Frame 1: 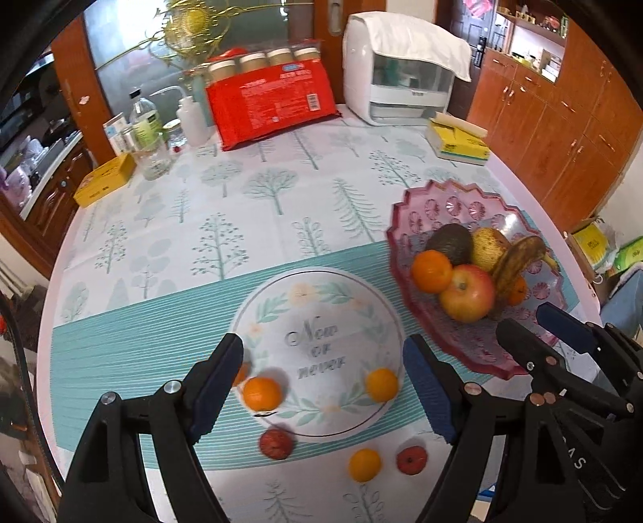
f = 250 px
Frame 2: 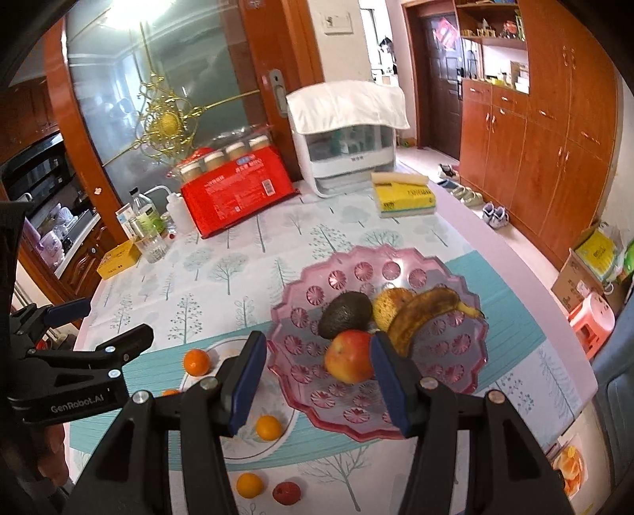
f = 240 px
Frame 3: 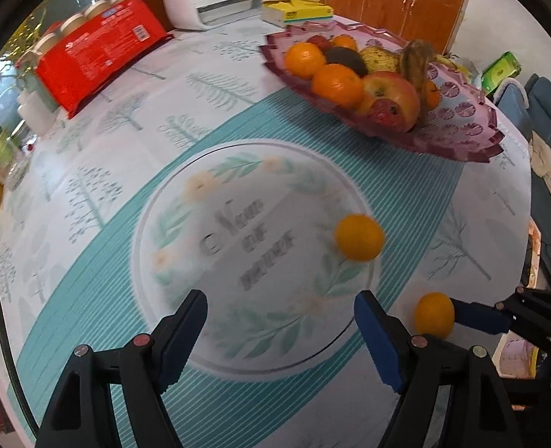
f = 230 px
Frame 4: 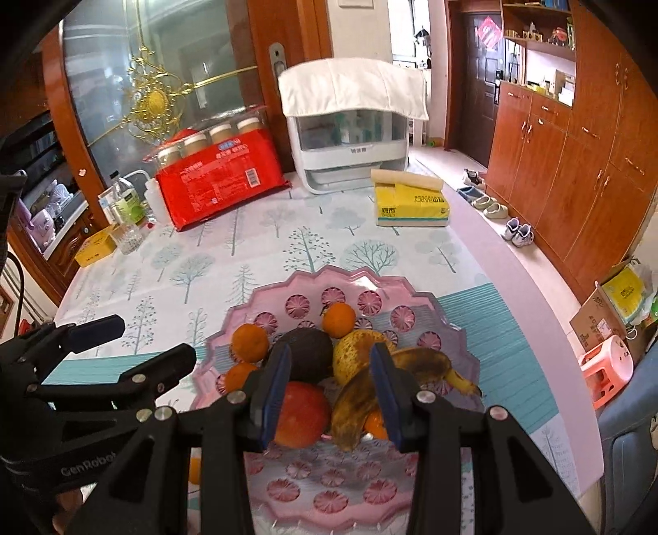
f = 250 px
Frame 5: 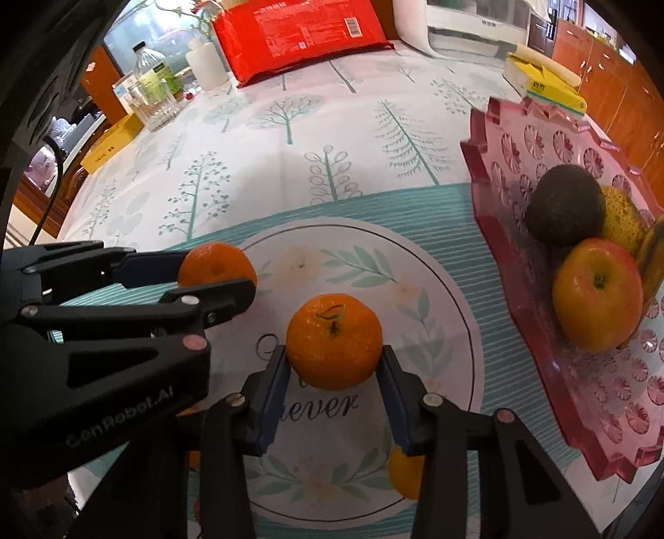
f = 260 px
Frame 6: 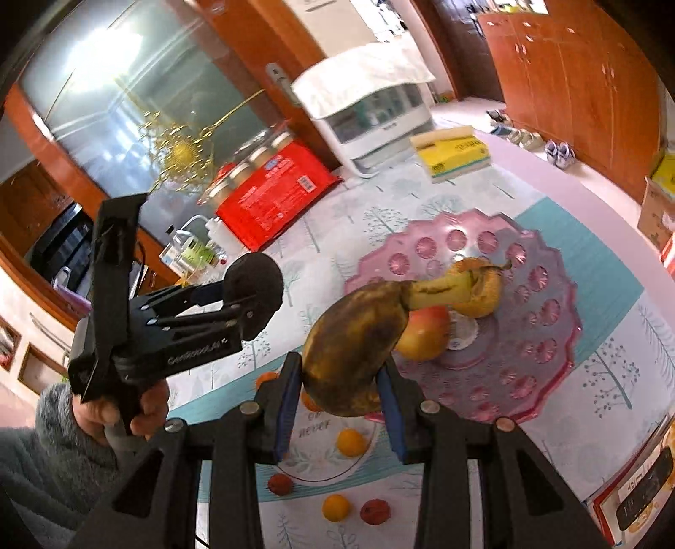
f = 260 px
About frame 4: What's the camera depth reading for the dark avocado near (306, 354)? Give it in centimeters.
24.0 centimetres.
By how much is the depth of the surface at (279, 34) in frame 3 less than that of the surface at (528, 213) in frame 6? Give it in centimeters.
11.4 centimetres.
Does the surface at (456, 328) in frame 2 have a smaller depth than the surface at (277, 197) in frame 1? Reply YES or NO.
YES.
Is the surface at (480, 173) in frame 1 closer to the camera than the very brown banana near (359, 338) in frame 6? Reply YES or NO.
NO.
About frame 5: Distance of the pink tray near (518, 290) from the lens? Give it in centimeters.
6.9 centimetres.
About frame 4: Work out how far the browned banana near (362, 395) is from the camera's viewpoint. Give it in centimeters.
18.7 centimetres.
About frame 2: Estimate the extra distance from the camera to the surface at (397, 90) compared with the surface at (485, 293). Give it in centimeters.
11.7 centimetres.
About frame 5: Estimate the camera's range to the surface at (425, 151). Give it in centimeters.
18.9 centimetres.
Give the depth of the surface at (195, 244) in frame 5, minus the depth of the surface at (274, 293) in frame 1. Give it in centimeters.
-10.9 centimetres.
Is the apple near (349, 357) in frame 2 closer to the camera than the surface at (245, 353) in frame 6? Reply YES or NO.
YES.
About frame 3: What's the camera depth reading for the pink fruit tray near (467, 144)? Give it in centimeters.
15.8 centimetres.
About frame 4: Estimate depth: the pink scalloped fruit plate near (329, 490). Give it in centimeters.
16.7 centimetres.
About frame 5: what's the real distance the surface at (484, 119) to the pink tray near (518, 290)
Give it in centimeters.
10.9 centimetres.
